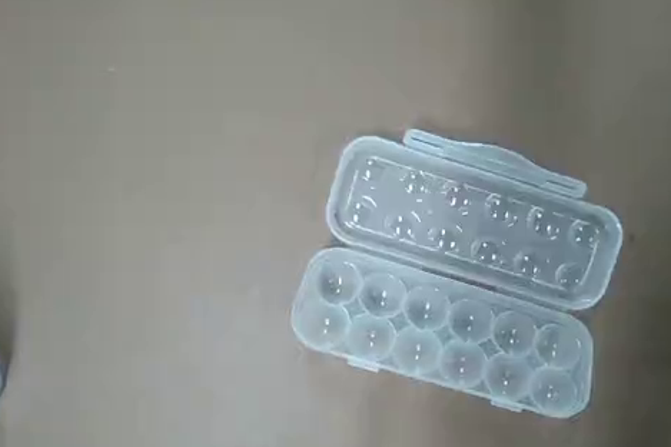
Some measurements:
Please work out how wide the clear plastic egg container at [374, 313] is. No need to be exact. Approximately 11 centimetres
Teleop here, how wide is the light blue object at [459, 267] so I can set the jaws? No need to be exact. Approximately 29 centimetres
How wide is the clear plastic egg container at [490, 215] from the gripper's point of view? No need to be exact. Approximately 13 centimetres
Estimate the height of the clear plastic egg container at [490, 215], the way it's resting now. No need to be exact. Approximately 2 centimetres
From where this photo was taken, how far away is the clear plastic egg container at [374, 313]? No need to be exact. Approximately 57 centimetres
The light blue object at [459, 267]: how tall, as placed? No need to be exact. Approximately 5 centimetres
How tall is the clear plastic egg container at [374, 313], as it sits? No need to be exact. Approximately 5 centimetres
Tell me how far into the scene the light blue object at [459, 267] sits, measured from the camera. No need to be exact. Approximately 59 centimetres
